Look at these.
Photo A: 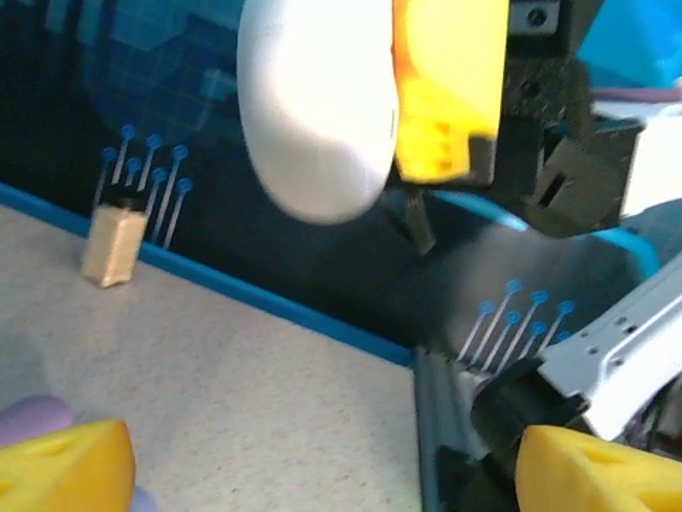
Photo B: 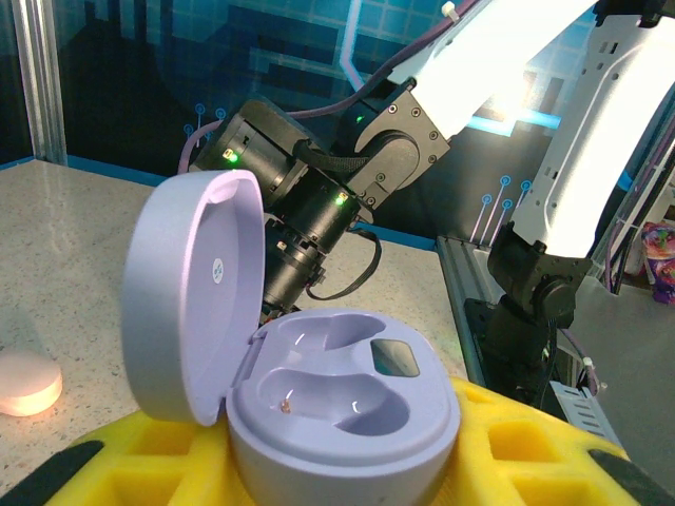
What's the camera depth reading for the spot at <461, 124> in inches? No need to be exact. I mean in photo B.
12 inches
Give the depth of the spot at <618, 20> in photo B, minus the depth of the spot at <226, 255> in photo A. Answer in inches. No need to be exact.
-17 inches
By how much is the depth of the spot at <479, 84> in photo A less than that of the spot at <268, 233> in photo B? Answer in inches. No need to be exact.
8 inches
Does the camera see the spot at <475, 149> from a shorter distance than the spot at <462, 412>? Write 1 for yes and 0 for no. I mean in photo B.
0
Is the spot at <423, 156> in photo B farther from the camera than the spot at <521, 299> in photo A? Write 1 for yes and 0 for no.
0
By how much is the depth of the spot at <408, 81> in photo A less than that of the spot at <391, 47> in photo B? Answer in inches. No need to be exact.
20 inches
